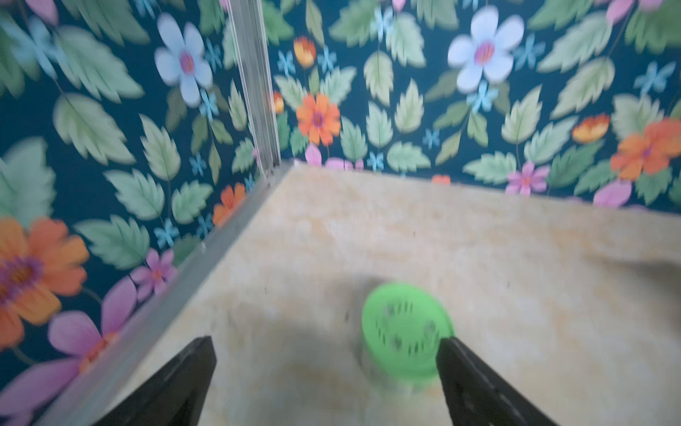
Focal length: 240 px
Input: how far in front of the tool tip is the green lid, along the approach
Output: 71 mm along the approach axis.
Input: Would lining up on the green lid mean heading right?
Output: yes
